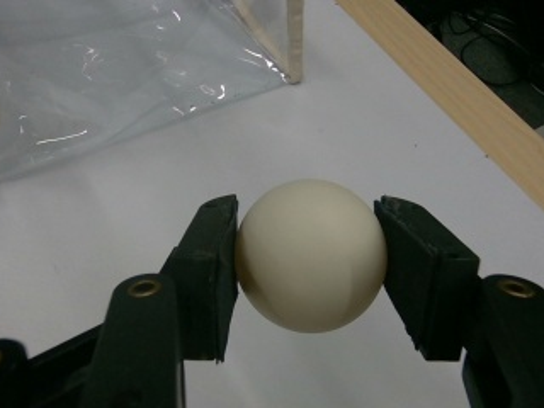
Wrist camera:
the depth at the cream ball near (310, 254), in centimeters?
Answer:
7.8cm
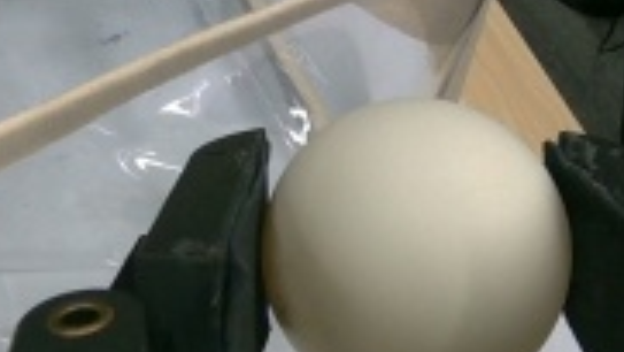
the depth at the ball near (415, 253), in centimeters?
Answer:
8.2cm
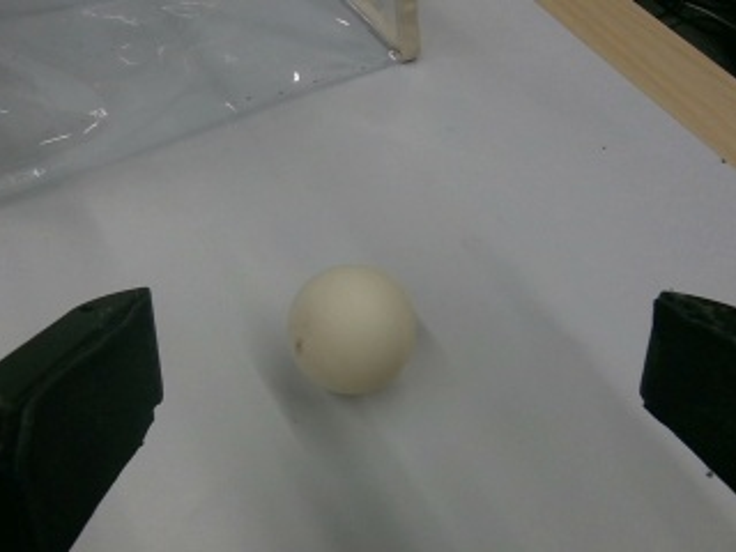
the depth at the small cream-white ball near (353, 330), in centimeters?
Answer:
13.8cm
